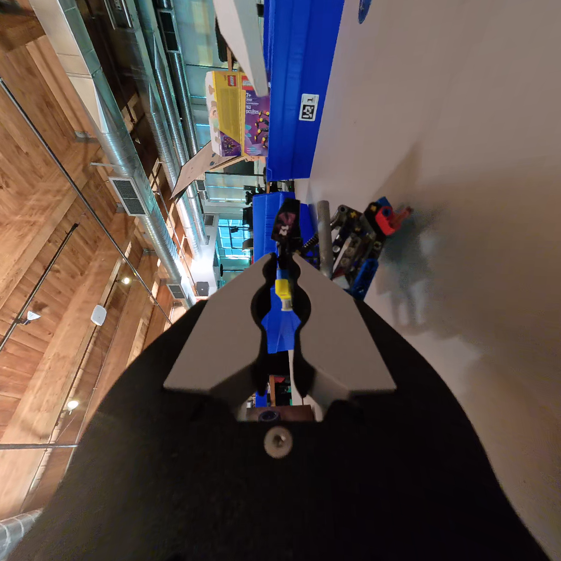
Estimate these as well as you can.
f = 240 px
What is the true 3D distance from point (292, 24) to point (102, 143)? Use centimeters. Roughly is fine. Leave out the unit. 385
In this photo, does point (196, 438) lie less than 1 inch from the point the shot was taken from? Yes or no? no
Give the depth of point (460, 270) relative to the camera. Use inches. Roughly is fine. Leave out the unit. 4
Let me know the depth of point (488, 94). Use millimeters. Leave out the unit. 97
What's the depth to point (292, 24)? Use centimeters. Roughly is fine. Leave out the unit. 34
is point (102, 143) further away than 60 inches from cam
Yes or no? yes
